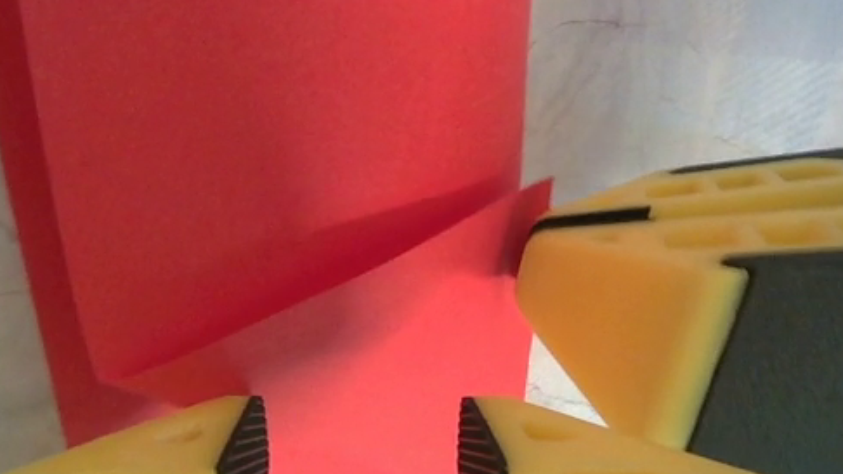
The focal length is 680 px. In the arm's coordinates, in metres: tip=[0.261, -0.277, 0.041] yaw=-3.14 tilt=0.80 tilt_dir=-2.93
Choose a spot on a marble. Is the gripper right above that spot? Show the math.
Marble: at (725, 6)
Going straight down, the gripper lands at: (261, 365)
Offset right in the image ≈ 0.173 m
Offset up in the image ≈ 0.047 m
Image right, in the arm's axes = (cos(yaw), sin(yaw)) = (cos(-3.14), sin(-3.14)) = (-1.000, -0.002)
Image up, in the arm's axes = (-sin(yaw), cos(yaw)) = (0.002, -1.000)
Move = offset right × image right + offset up × image up = 0.173 × (-1.000, -0.002) + 0.047 × (0.002, -1.000) = (-0.173, -0.047) m
Target = tip + move = (0.261, -0.277) + (-0.173, -0.047) = (0.088, -0.324) m
Length of the move = √((-0.173)² + (-0.047)²) = 0.179 m
Lined up (within 0.02 m)? 0.179 ≥ 0.02, so no
